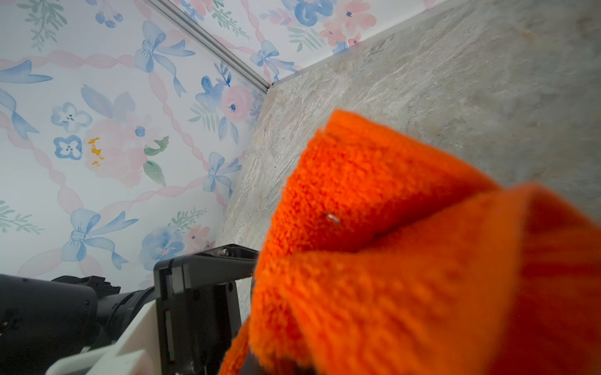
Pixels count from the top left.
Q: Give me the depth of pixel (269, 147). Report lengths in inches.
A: 27.4 inches
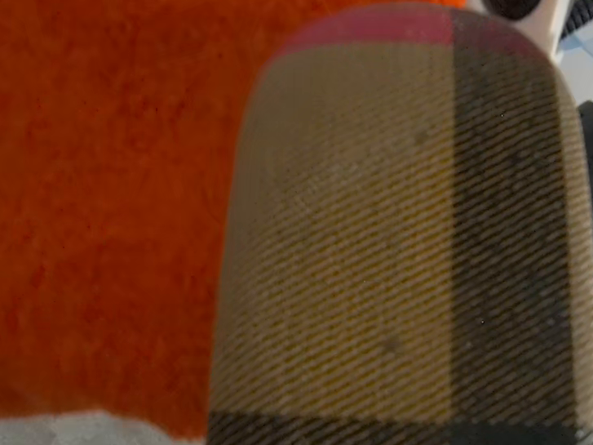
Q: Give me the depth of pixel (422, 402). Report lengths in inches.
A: 2.8 inches
